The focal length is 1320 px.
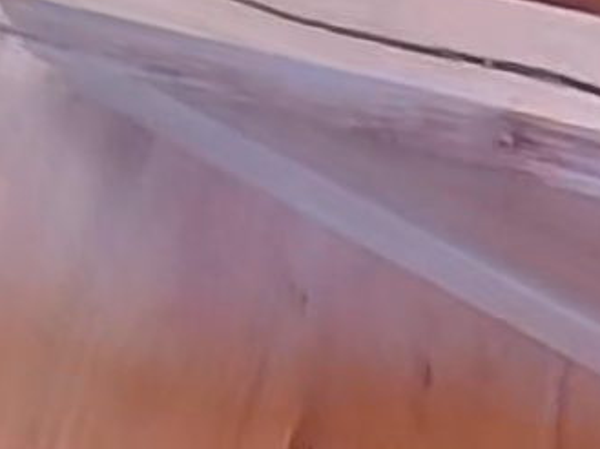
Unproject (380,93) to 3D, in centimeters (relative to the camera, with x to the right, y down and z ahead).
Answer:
(3.6, -5.9, 59.7)

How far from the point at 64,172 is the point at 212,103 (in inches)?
4.48

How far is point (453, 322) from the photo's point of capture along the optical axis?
2.111 ft

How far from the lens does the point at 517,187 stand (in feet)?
2.023

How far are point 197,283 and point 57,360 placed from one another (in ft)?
0.262

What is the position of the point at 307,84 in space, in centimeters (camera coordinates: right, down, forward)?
(0.4, -6.4, 61.5)

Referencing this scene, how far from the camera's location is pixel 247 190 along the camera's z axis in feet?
2.282

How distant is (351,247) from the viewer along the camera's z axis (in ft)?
2.190

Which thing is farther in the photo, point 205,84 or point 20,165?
point 20,165

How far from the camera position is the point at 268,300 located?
2.209ft

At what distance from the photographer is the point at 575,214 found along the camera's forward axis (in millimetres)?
601

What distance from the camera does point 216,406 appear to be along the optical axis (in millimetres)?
661

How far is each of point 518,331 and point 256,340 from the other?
0.133 m

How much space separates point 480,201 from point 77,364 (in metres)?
0.224

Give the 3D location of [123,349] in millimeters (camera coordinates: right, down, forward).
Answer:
(-88, 63, 689)

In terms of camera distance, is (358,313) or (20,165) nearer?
(358,313)

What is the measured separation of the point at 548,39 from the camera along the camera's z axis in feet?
1.888

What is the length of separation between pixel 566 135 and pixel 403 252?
0.113 metres

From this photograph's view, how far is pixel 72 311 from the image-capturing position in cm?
70.4

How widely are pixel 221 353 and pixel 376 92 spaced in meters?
0.163
